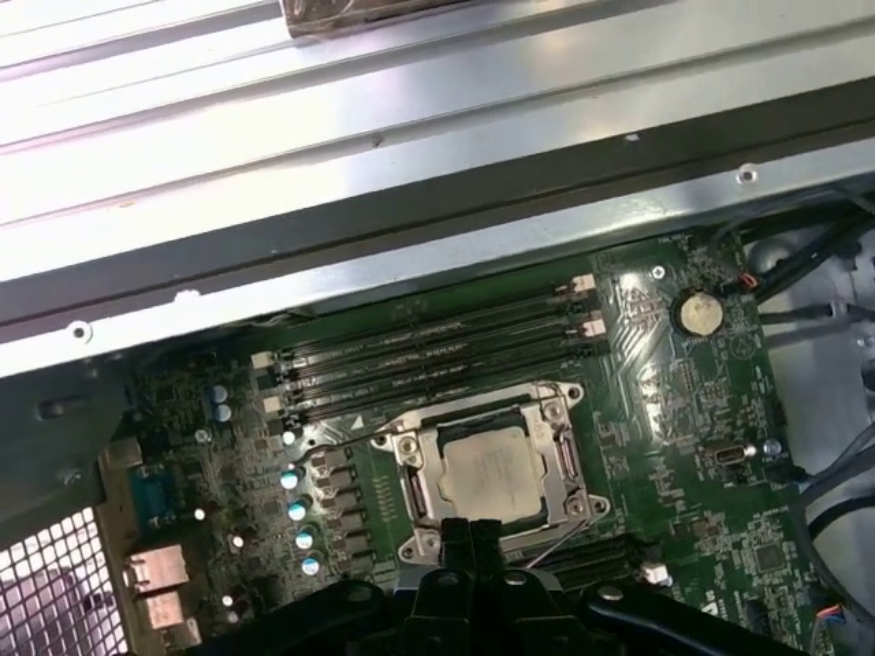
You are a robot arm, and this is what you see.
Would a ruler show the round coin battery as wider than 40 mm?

nope

